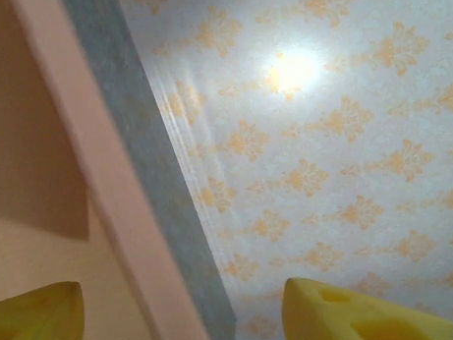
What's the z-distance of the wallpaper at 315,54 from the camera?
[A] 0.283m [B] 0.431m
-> B
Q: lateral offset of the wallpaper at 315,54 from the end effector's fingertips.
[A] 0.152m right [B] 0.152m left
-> A
